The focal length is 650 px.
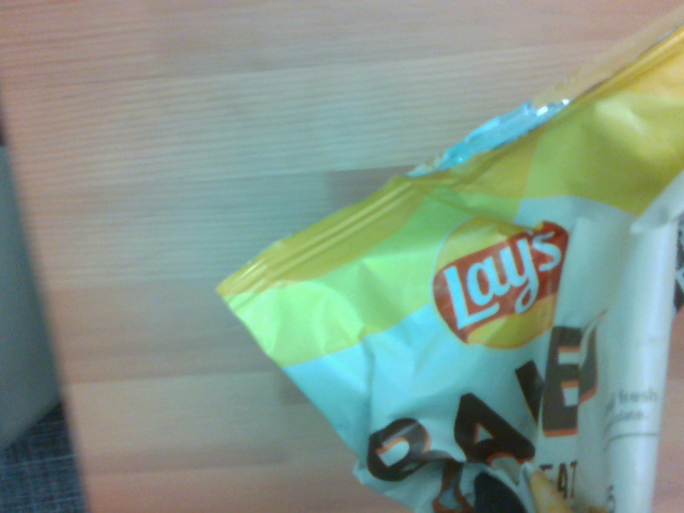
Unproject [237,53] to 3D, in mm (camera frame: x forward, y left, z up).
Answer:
(269, 43, 84)

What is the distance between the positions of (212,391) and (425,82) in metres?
0.158

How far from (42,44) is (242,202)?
10.4 centimetres

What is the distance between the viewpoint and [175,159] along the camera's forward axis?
27.1cm

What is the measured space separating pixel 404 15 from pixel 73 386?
0.208 meters

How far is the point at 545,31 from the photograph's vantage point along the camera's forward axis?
27.1 cm

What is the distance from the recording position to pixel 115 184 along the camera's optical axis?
27.0 cm

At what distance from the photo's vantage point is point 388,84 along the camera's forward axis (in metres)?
0.270

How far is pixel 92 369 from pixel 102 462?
40mm

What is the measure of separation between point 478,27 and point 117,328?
19.6 centimetres

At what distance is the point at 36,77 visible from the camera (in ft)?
0.881

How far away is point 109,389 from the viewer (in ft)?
0.902

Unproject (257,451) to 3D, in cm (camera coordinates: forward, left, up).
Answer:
(27.9, 3.6, -8.3)

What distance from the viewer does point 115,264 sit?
0.892 feet

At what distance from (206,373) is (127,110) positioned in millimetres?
115

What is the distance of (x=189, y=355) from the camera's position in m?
0.276

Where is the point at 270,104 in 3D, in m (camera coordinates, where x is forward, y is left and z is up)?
(0.270, 0.030, 0.064)

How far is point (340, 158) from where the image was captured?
0.890 ft
